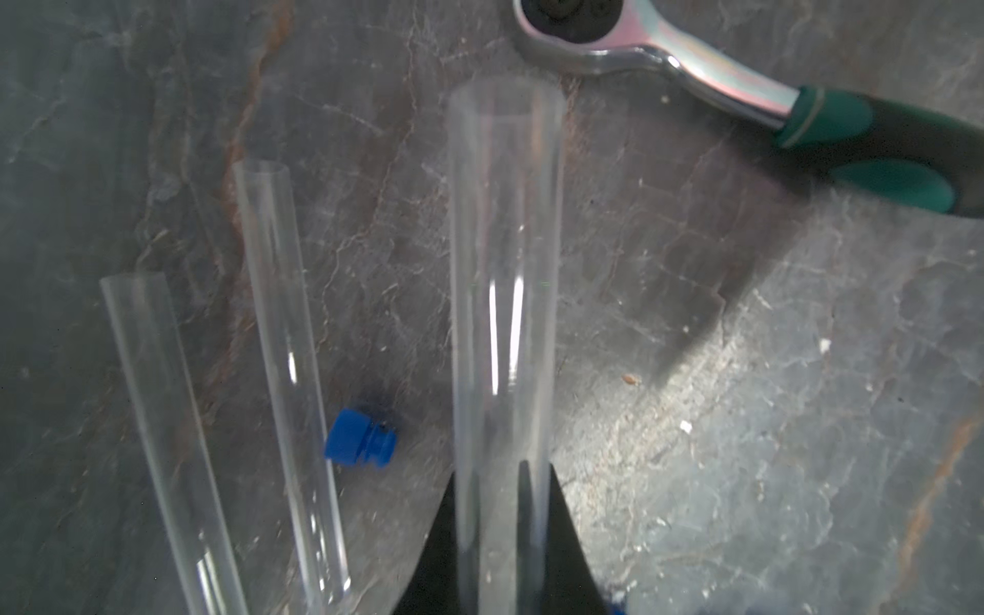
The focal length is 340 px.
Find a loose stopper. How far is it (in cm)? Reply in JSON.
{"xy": [361, 436], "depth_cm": 11.2}
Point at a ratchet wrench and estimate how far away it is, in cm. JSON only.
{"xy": [744, 96], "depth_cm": 10.4}
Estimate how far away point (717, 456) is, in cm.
12.1
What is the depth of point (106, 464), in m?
0.13
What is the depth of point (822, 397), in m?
0.12
